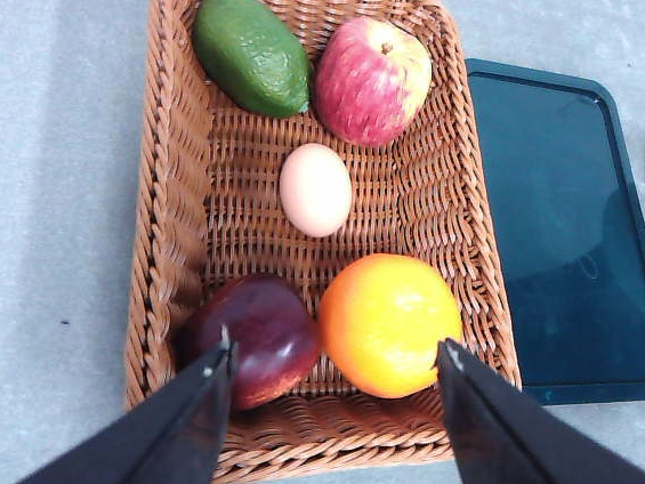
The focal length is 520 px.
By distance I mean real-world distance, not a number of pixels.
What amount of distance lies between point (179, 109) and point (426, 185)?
16.0 centimetres

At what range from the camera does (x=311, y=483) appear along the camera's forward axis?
29.5cm

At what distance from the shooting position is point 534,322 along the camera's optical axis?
1.202ft

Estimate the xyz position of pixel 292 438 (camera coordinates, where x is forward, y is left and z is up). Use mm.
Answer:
(241, 13, -90)

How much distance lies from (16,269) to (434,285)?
22.5 cm

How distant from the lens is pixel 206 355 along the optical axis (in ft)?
0.39

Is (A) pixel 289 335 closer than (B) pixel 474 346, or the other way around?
(A) pixel 289 335

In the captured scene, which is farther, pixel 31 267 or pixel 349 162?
pixel 349 162

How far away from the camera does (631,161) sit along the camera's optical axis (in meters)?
0.45

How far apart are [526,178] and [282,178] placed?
21.0 centimetres

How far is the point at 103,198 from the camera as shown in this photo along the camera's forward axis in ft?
1.02

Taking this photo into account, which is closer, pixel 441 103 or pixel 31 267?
pixel 31 267

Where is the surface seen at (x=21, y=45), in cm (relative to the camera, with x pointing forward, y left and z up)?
(32.8, 18.7, 12.3)

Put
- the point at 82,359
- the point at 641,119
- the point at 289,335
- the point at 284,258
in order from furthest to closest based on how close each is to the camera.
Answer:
the point at 641,119 > the point at 284,258 > the point at 82,359 > the point at 289,335

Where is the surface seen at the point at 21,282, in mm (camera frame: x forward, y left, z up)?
(286, 161, -22)

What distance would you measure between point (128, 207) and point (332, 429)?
175 mm

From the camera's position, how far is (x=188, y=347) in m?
0.25

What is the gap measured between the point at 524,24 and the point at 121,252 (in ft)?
1.31

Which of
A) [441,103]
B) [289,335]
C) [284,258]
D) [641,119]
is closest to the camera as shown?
[289,335]

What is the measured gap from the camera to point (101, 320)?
29.1 centimetres

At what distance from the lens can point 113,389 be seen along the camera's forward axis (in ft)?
0.93

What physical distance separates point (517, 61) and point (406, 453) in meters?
0.35

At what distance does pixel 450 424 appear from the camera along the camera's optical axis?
0.372 feet
